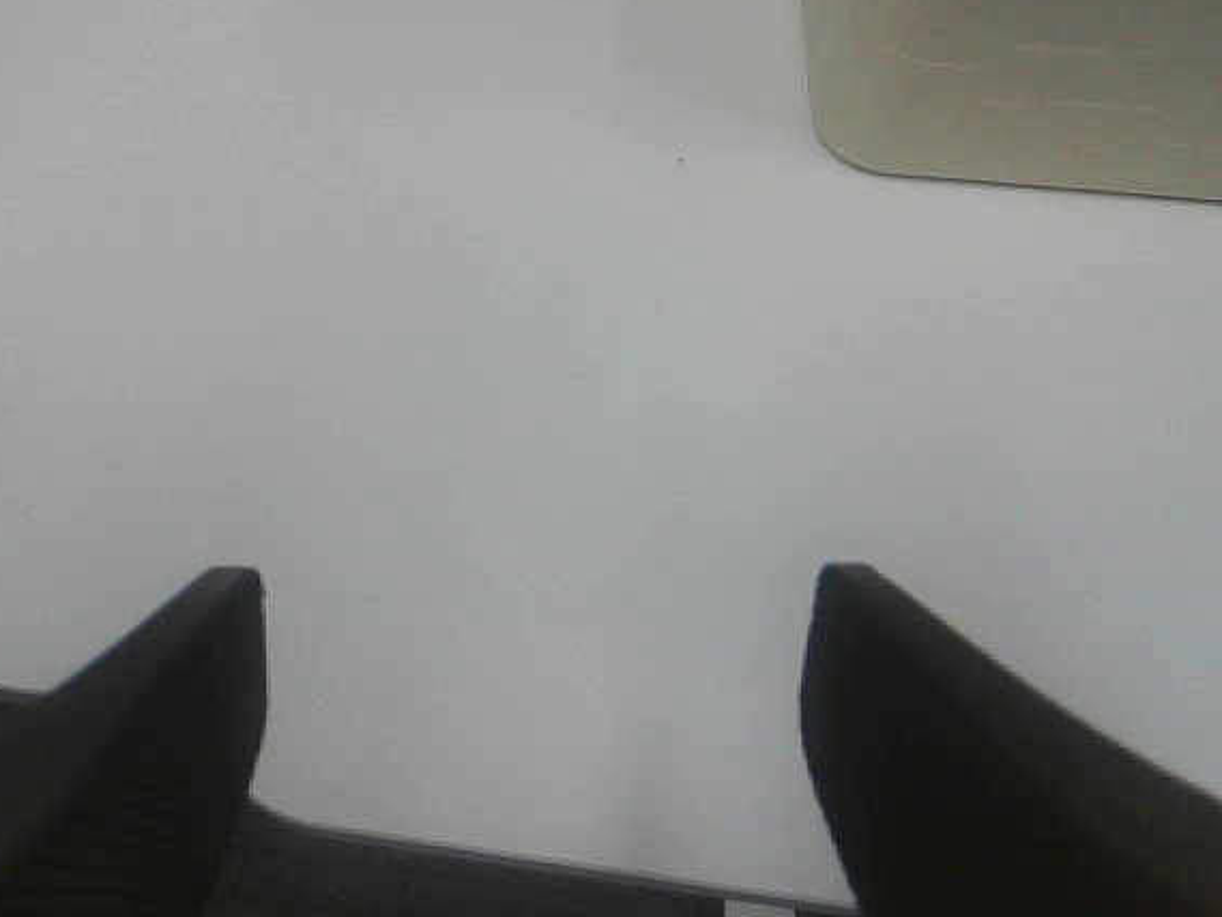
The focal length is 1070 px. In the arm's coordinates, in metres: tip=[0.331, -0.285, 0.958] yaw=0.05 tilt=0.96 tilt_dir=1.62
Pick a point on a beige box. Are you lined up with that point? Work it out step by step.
Beige box: pixel (1019, 37)
Spot straight below the gripper: below the image
Offset right in the image: about 0.181 m
Offset up in the image: about 0.277 m
Image right, in the arm's axes = (cos(yaw), sin(yaw)) = (cos(0.05), sin(0.05)) = (0.999, 0.050)
Image up, in the arm's axes = (-sin(yaw), cos(yaw)) = (-0.050, 0.999)
Move = offset right * image right + offset up * image up = 0.181 * (0.999, 0.050) + 0.277 * (-0.050, 0.999) = (0.167, 0.286) m
Target = tip + move = (0.331, -0.285) + (0.167, 0.286) = (0.498, 0.001) m
Distance to move = sqrt(0.167^2 + 0.286^2) = 0.331 m
Lined up (within 0.02 m)? 0.331 >= 0.02, so no
